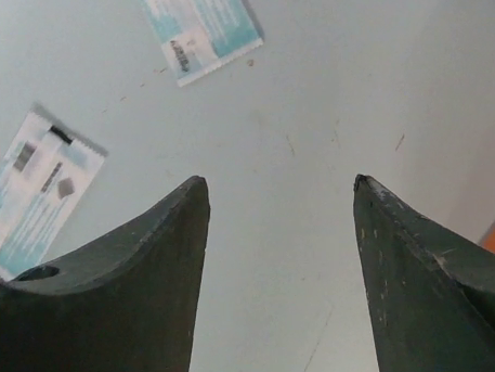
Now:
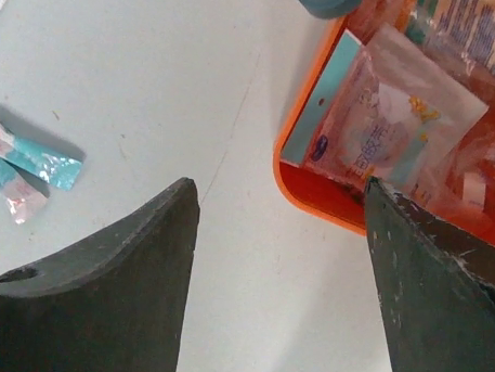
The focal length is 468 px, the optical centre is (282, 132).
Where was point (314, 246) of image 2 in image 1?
out of view
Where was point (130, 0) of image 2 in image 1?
hidden
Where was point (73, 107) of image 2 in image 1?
hidden
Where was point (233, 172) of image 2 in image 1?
out of view
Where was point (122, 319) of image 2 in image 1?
on the gripper
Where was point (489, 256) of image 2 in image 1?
on the gripper
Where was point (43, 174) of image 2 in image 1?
out of view
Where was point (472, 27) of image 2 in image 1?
out of view
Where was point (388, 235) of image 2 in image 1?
on the gripper
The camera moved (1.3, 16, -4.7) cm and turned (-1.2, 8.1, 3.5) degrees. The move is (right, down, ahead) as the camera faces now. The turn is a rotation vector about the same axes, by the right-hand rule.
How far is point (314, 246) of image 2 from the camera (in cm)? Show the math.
In image 1: out of view, so can't triangulate
Estimated depth ≈ 33.6 cm
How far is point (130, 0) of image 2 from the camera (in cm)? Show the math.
In image 1: hidden, so can't triangulate
Estimated depth ≈ 32.9 cm
